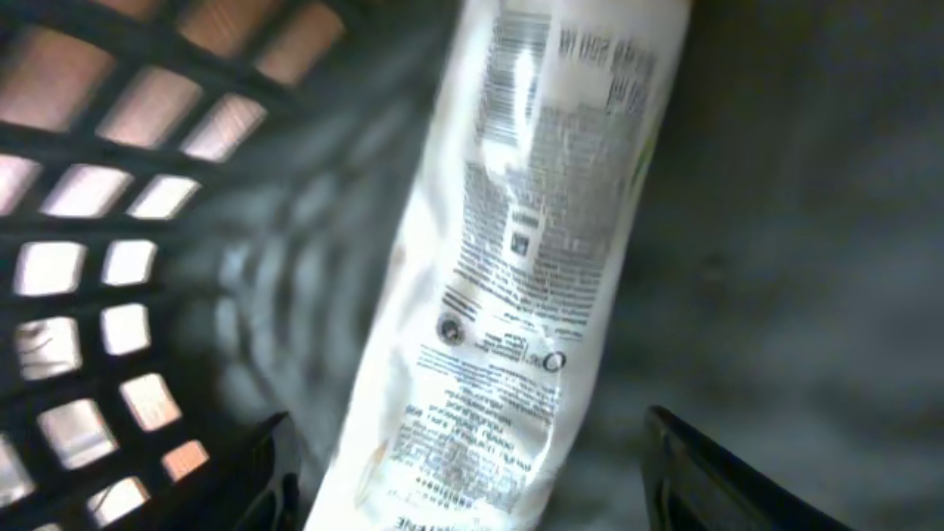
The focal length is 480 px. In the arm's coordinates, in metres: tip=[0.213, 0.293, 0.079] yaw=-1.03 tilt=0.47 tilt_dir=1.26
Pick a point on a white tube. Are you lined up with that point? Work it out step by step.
White tube: at (477, 375)
Spot straight below the gripper: (500, 394)
Gap right in the picture ≈ -0.006 m
Gap up in the picture ≈ 0.004 m
Picture right, in the arm's axes = (cos(yaw), sin(yaw)) = (cos(-1.03), sin(-1.03)) = (0.515, -0.857)
Picture up, in the arm's axes = (-sin(yaw), cos(yaw)) = (0.857, 0.515)
Move = gap right × picture right + gap up × picture up = -0.006 × (0.515, -0.857) + 0.004 × (0.857, 0.515) = (0.000, 0.007) m
Target = tip + move = (0.213, 0.293) + (0.000, 0.007) = (0.213, 0.300) m
Distance to move = √(0.000² + 0.007²) = 0.007 m
Lined up (within 0.02 m)? 0.007 < 0.02, so yes
